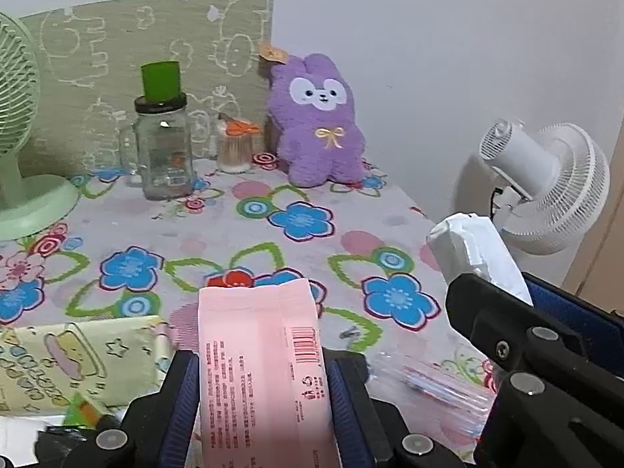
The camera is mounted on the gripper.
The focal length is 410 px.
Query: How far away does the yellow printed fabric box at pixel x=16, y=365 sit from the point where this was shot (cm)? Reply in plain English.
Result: The distance between the lens and the yellow printed fabric box at pixel x=16, y=365 is 23.6 cm.
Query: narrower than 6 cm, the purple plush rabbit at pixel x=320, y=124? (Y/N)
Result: N
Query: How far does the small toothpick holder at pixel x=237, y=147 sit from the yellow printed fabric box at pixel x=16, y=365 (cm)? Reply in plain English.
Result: The straight-line distance between the yellow printed fabric box at pixel x=16, y=365 and the small toothpick holder at pixel x=237, y=147 is 46.5 cm.
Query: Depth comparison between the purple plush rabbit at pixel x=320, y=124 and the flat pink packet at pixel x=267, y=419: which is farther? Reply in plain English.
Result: From the camera's viewpoint, the farther of the purple plush rabbit at pixel x=320, y=124 and the flat pink packet at pixel x=267, y=419 is the purple plush rabbit.
